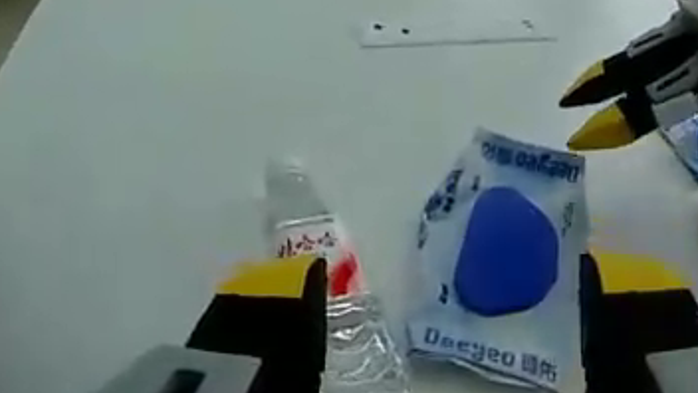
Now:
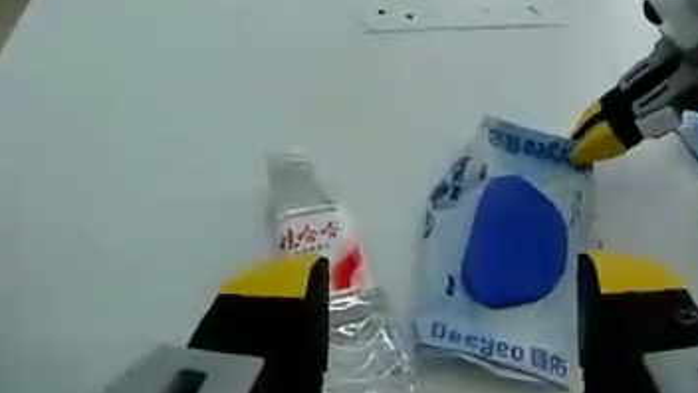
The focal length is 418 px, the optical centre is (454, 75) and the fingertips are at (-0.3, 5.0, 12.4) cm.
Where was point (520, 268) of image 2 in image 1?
[512, 277]
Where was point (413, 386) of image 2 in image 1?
[406, 389]
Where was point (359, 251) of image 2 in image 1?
[355, 259]
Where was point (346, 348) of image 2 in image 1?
[342, 352]
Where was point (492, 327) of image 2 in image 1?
[483, 333]
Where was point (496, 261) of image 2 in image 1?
[489, 269]
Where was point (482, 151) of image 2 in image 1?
[475, 164]
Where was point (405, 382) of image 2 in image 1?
[399, 385]
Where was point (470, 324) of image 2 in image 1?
[463, 330]
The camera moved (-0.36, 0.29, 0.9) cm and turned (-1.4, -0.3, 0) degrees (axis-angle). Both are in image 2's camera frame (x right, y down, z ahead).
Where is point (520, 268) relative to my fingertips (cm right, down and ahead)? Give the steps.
Match in image 1: (512, 277)
Lens distortion: too large to triangulate
Depth by eye ≈ 25.7 cm
Right of the camera ≈ 4.5 cm
Down from the camera ≈ 13.0 cm
From the fingertips = (right, down, depth) − fingertips = (4.5, 13.0, 25.7) − (-0.3, 5.0, 12.4) = (4.8, 8.0, 13.3) cm
Between the fingers? no
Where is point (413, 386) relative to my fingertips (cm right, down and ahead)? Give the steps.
Match in image 1: (406, 389)
Lens distortion: too large to triangulate
Depth by eye ≈ 17.5 cm
Right of the camera ≈ -2.1 cm
Down from the camera ≈ 16.4 cm
From the fingertips = (right, down, depth) − fingertips = (-2.1, 16.4, 17.5) − (-0.3, 5.0, 12.4) = (-1.8, 11.4, 5.1) cm
Between the fingers? no
